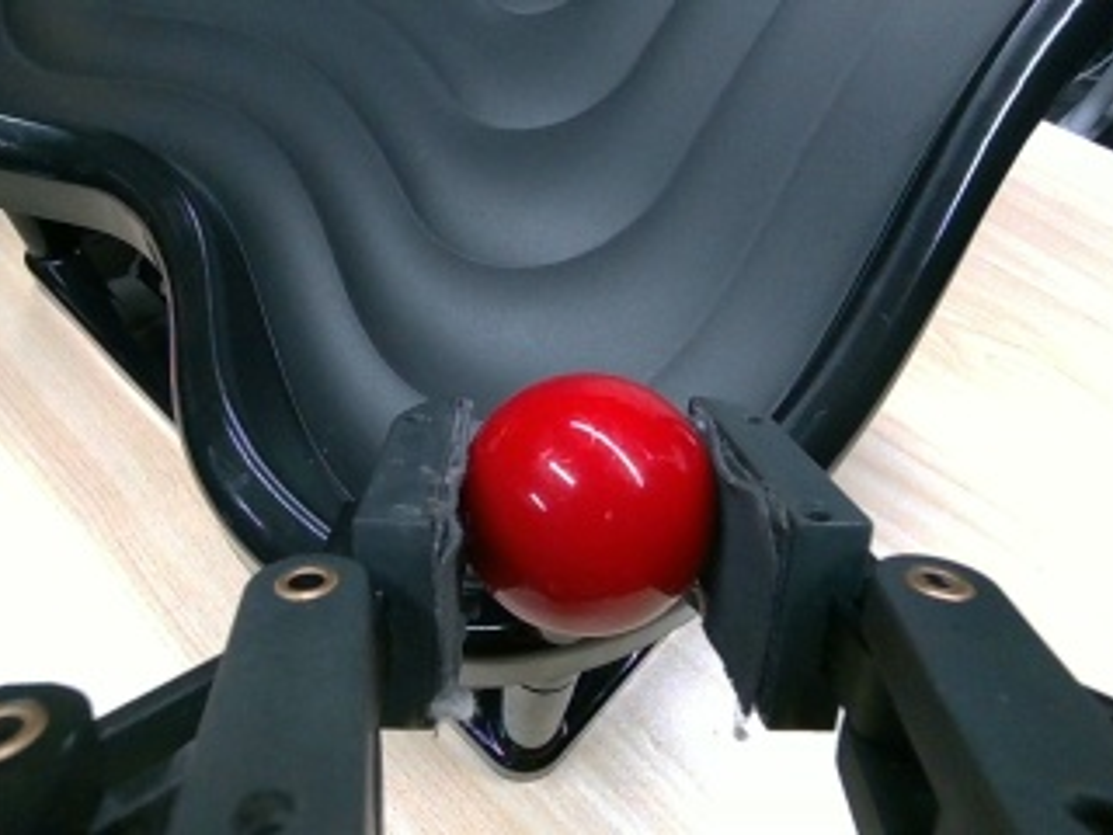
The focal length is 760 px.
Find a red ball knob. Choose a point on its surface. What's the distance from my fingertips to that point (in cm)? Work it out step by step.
Where the fingertips would meet: at (570, 461), depth: about 11.2 cm
Red ball knob: at (589, 481), depth: about 8.4 cm
Forward = object depth - fingertip depth = 8.4 - 11.2 = -2.8 cm
Right of the fingertips: about 0.0 cm
Down from the fingertips: about 0.1 cm
Distance = sqrt(forward^2 + right^2 + down^2) = sqrt((-2.8)^2 + 0.0^2 + 0.1^2) = 2.8 cm
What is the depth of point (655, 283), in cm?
15.6
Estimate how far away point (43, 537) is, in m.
0.235
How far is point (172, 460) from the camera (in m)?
0.252
